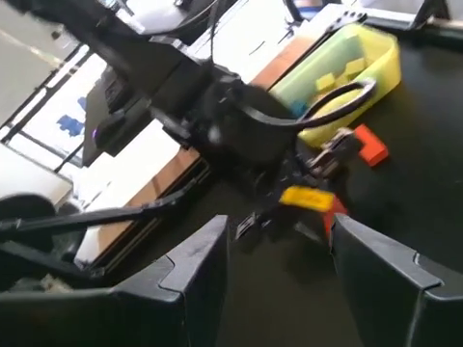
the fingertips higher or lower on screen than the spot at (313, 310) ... Higher.
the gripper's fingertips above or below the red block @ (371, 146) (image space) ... Below.
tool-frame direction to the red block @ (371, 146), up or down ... Down.
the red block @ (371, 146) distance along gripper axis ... 30.9 centimetres.
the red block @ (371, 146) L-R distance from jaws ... 14.6 centimetres right.
